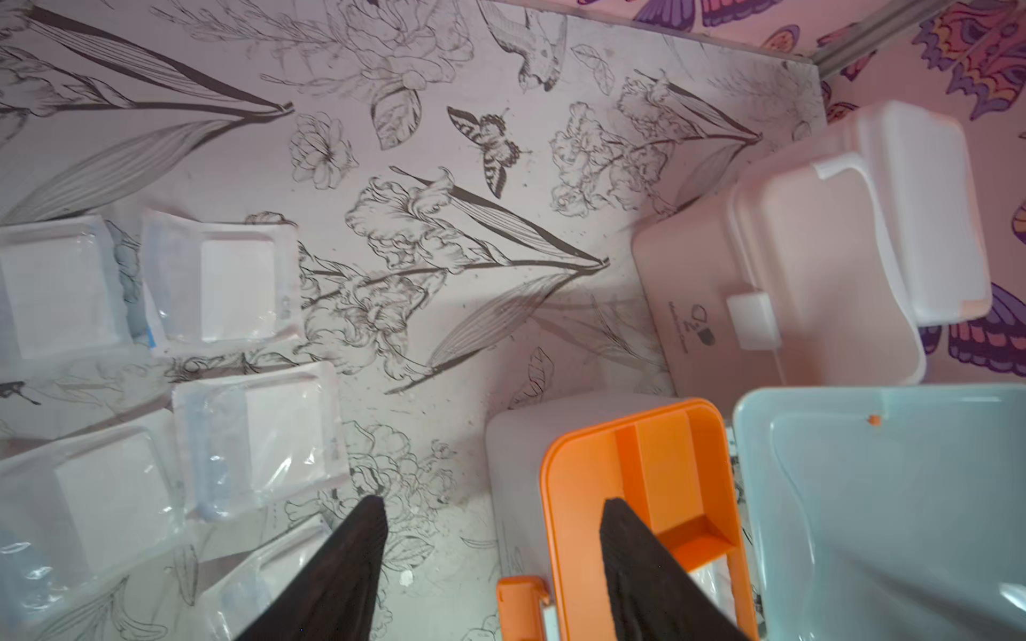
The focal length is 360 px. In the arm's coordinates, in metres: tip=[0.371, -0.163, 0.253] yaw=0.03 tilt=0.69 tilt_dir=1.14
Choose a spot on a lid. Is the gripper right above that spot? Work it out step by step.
Lid: pixel (653, 459)
Where the gripper would land: (402, 414)
Gap right in the picture ≈ 0.176 m
Gap up in the picture ≈ -0.027 m
Picture right, in the arm's axes = (cos(yaw), sin(yaw)) = (cos(0.03), sin(0.03)) = (1.000, 0.030)
Picture up, in the arm's axes = (-sin(yaw), cos(yaw)) = (-0.030, 1.000)
Move = gap right · picture right + gap up · picture up = 0.176 · (1.000, 0.030) + (-0.027) · (-0.030, 1.000) = (0.177, -0.022) m
Goal = tip + move = (0.371, -0.163) + (0.177, -0.022) = (0.548, -0.185) m
Distance to move = √(0.177² + (-0.022)²) = 0.178 m
Lined up (within 0.02 m)? 0.178 ≥ 0.02, so no
